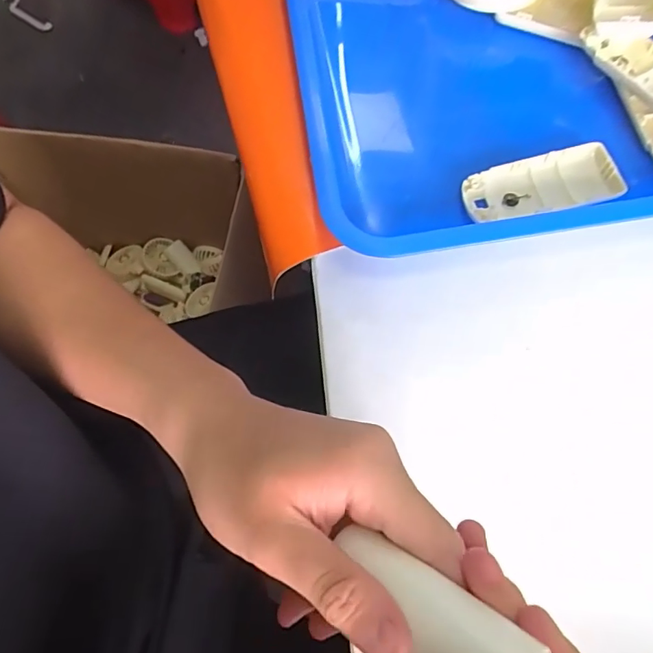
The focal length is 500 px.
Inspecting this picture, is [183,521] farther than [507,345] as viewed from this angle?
Yes

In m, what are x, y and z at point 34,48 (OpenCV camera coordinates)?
(-0.881, -0.840, 1.512)

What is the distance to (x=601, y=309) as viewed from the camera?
364 mm

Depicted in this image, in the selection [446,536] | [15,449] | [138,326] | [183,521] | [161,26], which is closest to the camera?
[446,536]

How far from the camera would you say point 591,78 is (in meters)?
0.403

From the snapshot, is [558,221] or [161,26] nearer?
[558,221]

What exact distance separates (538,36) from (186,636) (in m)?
0.549

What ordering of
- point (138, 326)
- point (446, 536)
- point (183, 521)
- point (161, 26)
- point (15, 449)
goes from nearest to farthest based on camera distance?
point (446, 536) < point (15, 449) < point (138, 326) < point (183, 521) < point (161, 26)

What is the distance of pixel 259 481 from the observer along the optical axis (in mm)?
198

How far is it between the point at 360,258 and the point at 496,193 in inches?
4.24

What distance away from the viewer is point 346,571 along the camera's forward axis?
18.0 cm

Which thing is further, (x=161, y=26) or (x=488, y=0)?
(x=161, y=26)

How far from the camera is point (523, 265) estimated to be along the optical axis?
34.8 centimetres

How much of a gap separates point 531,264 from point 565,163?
8.0cm

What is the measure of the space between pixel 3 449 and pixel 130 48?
1.638 metres

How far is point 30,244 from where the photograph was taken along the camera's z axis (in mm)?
312

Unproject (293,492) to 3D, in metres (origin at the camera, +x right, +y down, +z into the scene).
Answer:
(-0.013, 0.064, 0.193)

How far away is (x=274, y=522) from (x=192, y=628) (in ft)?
0.834

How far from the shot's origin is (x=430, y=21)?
0.471 meters

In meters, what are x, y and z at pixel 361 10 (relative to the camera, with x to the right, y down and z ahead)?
(0.033, -0.297, 0.471)

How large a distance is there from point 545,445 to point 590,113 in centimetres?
28.2

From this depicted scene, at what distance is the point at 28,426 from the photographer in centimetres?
24.9

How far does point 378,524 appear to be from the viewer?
0.195 metres
